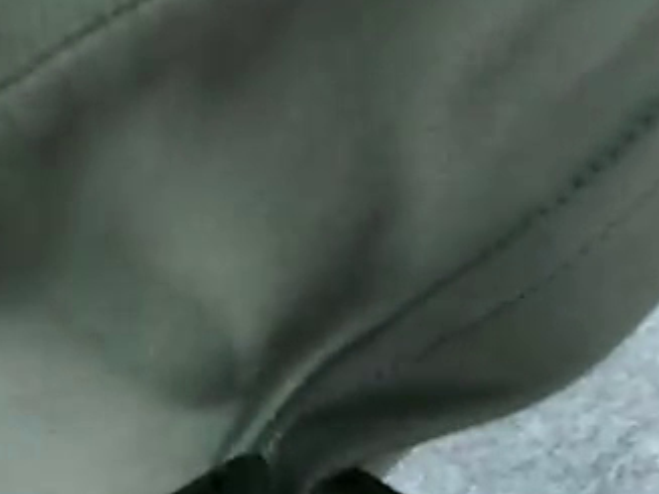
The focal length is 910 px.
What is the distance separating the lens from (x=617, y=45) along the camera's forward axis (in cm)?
10.9

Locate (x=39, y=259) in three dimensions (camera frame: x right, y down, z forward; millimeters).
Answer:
(-34, 1, 107)

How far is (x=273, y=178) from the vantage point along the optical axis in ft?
0.35

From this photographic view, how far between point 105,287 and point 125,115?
24mm

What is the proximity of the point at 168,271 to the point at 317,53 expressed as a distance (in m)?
0.03

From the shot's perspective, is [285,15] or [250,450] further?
[250,450]

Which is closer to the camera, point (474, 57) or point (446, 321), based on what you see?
point (474, 57)

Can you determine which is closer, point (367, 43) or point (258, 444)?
point (367, 43)

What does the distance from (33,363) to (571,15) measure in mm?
77

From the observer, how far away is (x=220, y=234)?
111 millimetres

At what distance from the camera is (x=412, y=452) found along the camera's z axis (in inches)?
6.13

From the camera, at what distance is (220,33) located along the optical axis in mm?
96

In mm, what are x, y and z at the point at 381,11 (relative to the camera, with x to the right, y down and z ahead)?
(6, -25, 99)

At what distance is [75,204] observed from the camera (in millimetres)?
104

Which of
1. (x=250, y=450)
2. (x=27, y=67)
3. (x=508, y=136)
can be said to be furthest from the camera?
(x=250, y=450)

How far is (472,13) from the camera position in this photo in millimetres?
101

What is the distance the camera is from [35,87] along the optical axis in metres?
0.09

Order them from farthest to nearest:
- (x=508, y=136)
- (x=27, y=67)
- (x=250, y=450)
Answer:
(x=250, y=450), (x=508, y=136), (x=27, y=67)

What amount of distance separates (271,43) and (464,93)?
0.02m

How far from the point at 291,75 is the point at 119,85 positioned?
0.060 feet

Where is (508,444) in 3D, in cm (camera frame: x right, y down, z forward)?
(3.2, 3.5, 16.0)

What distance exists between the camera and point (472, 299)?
12.8 cm

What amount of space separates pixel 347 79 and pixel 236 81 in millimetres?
12
